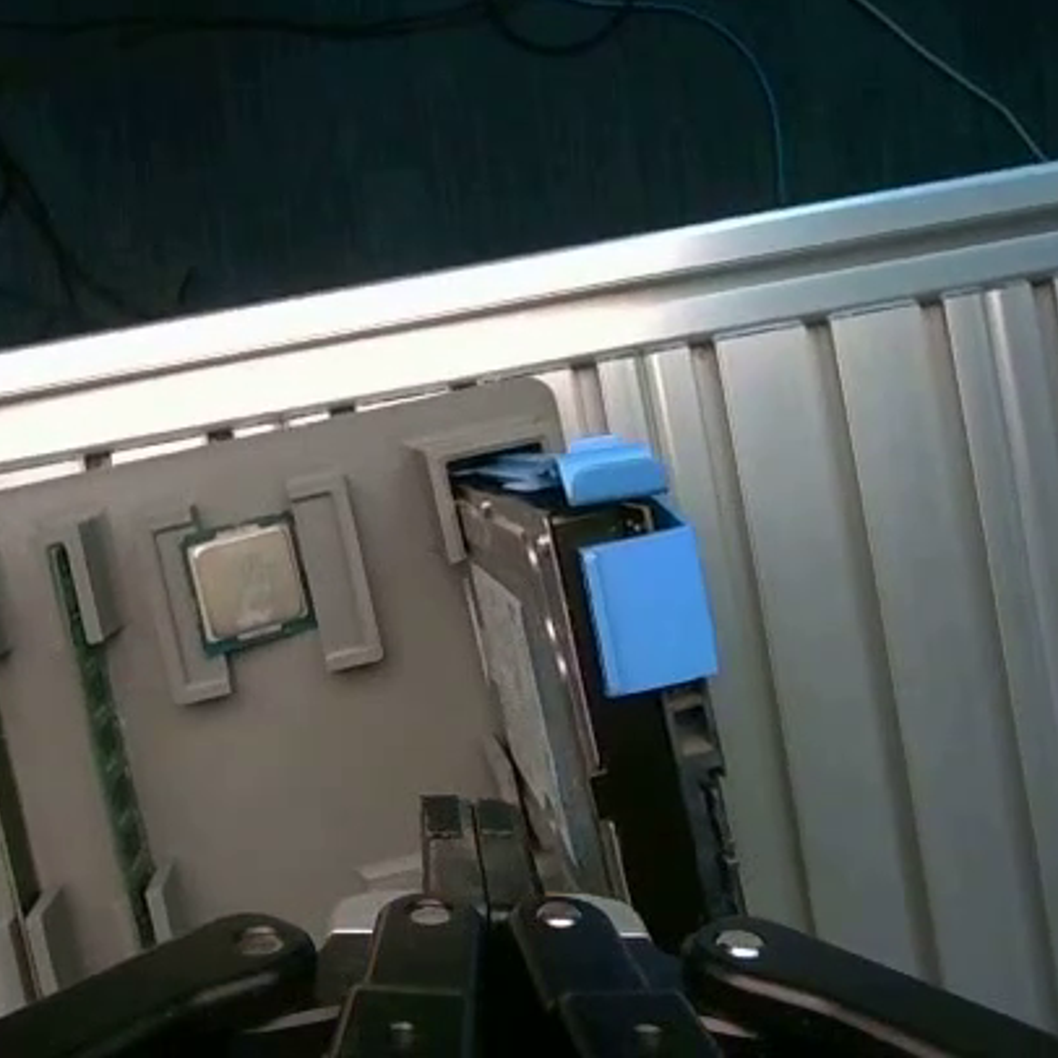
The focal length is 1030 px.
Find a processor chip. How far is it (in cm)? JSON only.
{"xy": [243, 569], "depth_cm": 31.3}
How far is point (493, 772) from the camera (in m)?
0.31
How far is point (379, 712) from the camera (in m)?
0.32
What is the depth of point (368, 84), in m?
1.15
